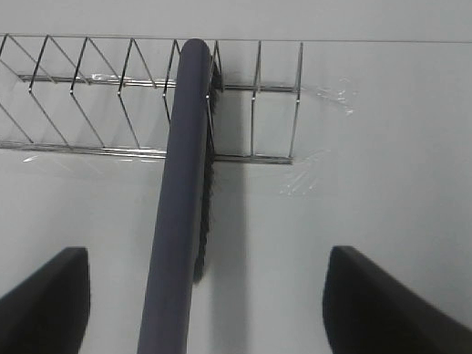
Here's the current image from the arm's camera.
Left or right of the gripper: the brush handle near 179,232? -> Left!
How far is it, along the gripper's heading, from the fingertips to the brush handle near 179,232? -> The brush handle near 179,232: 17 cm.
